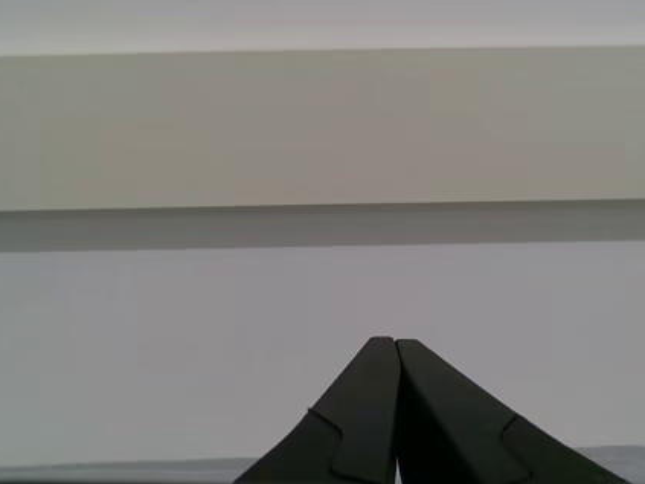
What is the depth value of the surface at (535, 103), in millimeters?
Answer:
Around 436 mm.
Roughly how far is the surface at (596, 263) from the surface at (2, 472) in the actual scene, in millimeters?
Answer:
Around 614 mm.
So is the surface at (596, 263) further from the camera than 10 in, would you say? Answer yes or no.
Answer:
Yes.
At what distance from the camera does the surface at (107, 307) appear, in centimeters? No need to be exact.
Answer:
Around 54 cm.
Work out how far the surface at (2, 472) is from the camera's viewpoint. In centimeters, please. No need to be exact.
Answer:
Around 60 cm.
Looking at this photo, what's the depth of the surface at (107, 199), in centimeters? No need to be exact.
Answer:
Around 46 cm.
